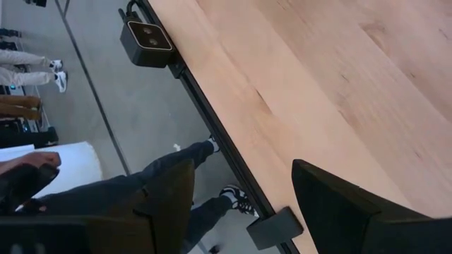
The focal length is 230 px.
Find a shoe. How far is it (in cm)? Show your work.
Pixel: (231, 190)
Endpoints: (225, 187), (252, 214)
Size in pixels = √((252 - 225)² + (214 - 187)²) = 38 px
Physical size ≈ 20.1 cm
Distance = focal length × physical size / size in pixels = 230 × 20.1 / 38 = 121.7 cm
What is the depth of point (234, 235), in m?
1.33
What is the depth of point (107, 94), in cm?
210.1
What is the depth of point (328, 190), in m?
0.07
